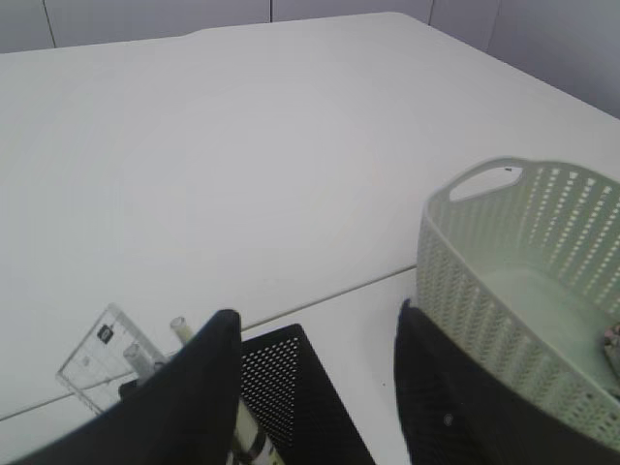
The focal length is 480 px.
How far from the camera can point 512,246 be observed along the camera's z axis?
0.38m

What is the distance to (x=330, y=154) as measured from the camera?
51.3cm

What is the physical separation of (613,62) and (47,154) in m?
0.73

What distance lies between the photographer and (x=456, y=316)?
0.28 m

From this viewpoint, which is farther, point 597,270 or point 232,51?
point 232,51

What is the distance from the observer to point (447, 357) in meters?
0.09

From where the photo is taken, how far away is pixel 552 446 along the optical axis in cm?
6.4

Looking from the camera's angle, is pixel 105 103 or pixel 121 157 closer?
pixel 121 157

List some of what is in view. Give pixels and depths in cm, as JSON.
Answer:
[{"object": "ruler", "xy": [98, 357], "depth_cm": 15.2}]

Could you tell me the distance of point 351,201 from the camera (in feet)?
1.47

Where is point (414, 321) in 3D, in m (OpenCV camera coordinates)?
(0.024, 0.024, 0.109)

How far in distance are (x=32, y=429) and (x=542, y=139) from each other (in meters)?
0.56

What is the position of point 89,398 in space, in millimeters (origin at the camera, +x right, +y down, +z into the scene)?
(-69, 57, 150)

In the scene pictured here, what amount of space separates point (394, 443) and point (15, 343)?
0.804 feet

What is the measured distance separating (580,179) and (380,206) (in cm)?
16.4

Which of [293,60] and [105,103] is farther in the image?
[293,60]

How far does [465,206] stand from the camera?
33.2 centimetres

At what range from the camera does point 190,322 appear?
33.0 centimetres
